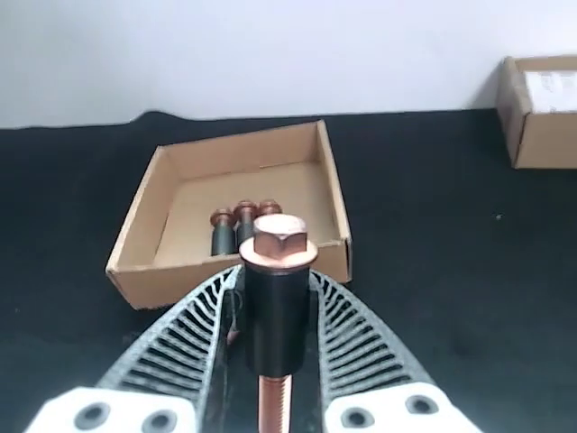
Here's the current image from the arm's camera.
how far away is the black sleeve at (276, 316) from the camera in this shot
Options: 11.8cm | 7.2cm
11.8cm
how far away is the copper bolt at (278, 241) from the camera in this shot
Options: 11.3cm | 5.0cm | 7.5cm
11.3cm
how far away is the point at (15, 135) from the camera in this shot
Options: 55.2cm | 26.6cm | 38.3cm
55.2cm
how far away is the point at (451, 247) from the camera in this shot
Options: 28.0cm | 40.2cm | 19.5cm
28.0cm
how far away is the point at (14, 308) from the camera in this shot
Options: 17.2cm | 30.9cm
30.9cm
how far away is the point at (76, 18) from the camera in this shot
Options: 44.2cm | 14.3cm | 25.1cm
44.2cm
